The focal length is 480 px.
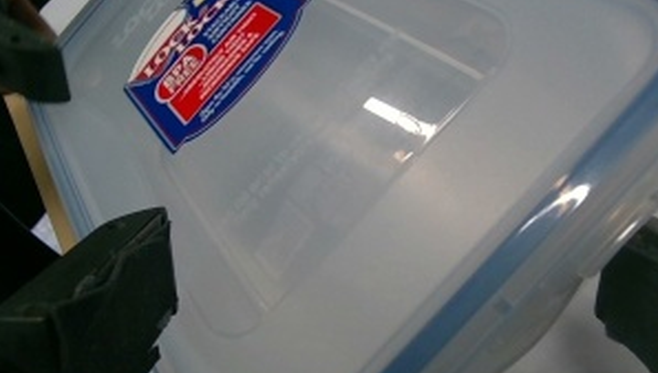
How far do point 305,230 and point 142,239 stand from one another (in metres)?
0.08

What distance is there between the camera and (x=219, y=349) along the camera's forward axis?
15.3 cm

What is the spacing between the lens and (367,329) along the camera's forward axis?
12.4 centimetres

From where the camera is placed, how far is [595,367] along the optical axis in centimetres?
11.6

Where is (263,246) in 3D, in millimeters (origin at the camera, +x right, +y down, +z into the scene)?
(-22, 21, 167)

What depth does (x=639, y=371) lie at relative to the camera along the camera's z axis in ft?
0.36

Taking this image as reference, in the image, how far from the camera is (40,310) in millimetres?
59

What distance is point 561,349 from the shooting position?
0.12 metres

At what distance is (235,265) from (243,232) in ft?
0.04

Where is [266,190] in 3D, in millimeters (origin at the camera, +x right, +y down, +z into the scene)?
(-23, 2, 177)

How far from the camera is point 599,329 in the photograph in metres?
0.12

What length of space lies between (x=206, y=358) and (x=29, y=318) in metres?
0.10

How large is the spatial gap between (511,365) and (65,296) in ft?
0.34

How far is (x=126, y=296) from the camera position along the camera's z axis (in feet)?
0.24

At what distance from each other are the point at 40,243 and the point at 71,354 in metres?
0.45

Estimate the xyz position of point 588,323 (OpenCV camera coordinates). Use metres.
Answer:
(0.067, 0.036, 0.121)

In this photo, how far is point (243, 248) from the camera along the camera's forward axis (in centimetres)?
17.0

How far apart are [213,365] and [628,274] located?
0.394ft
